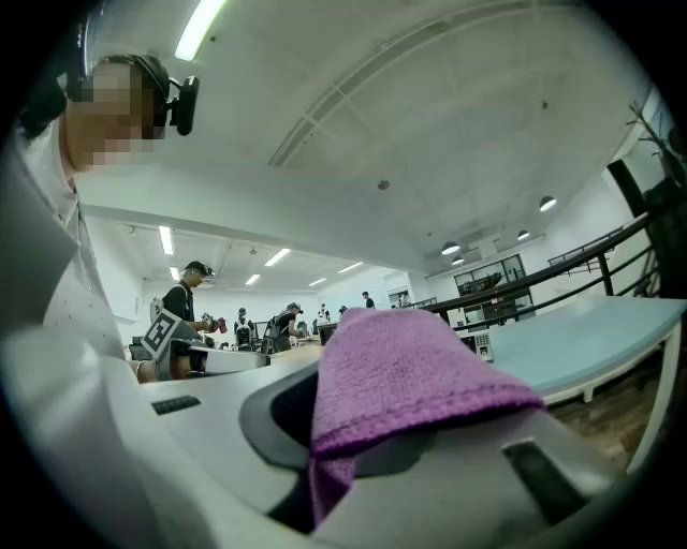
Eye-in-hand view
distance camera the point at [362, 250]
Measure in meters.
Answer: 3.14 m.
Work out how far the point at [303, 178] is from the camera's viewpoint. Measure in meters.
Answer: 2.50 m.
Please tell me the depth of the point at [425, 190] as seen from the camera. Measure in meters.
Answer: 3.12 m.
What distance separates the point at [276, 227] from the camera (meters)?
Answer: 2.02 m.
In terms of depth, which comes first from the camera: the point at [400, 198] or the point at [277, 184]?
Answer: The point at [277, 184].
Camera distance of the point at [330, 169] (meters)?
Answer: 2.51 m.
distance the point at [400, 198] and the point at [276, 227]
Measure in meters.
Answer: 2.71 m.
